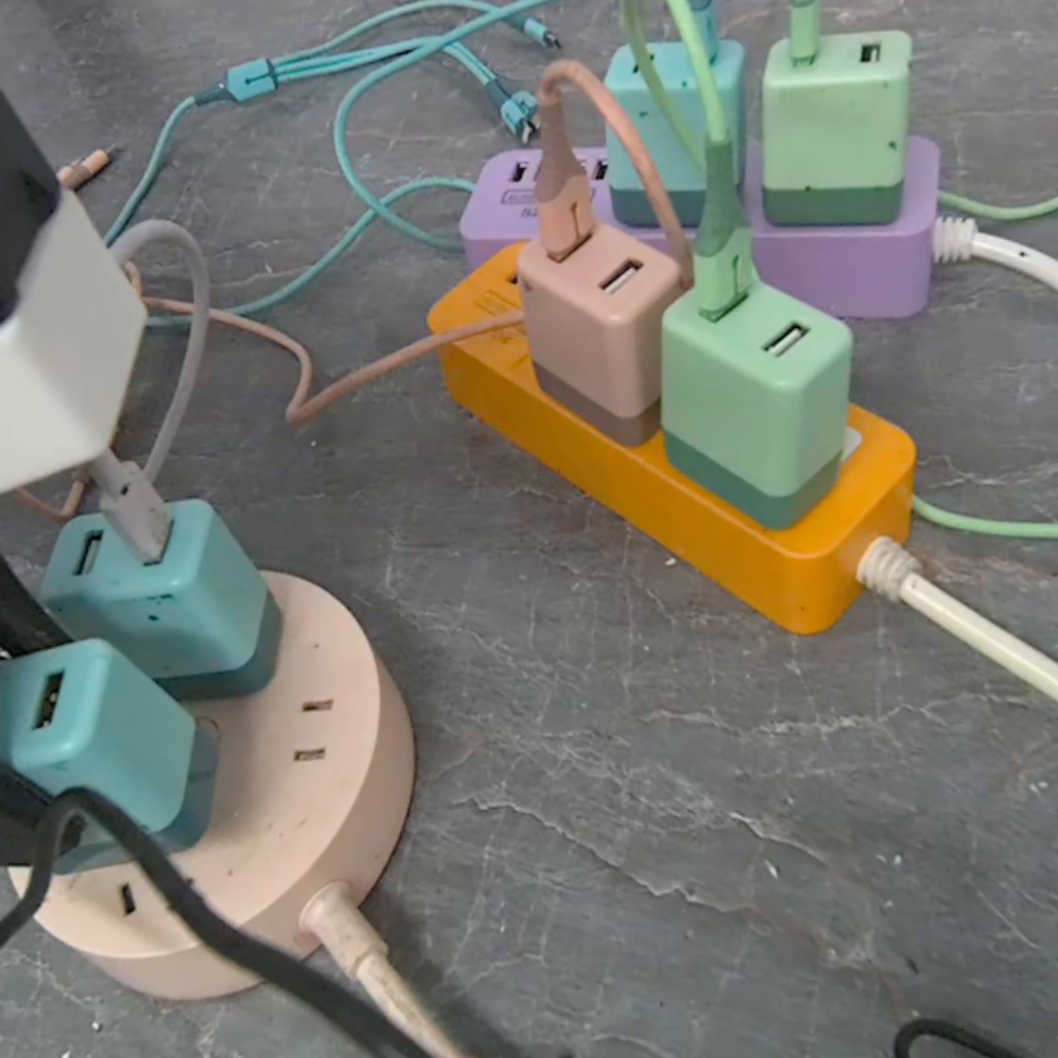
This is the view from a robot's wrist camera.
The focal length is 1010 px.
Q: Is the plug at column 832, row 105 too wide for fingers limited to a 6 cm opening?
A: No
Q: Which direction on screen, down or up, brings the plug to the orange power strip?
A: down
